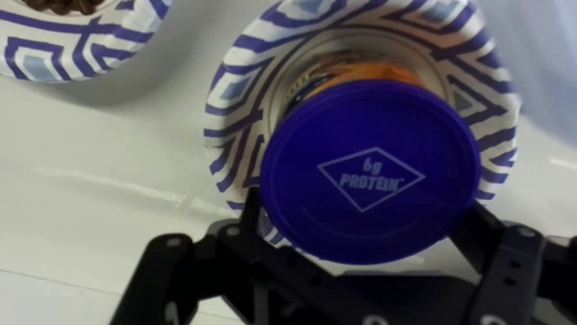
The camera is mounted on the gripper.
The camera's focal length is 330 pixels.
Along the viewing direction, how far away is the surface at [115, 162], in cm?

21.2 centimeters.

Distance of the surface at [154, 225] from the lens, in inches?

9.4 inches.

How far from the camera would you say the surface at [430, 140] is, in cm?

12.0 centimeters.

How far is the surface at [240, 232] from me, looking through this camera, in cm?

11.4 centimeters.

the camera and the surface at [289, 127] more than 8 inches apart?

Nope.

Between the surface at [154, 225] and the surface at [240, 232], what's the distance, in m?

0.150 meters.

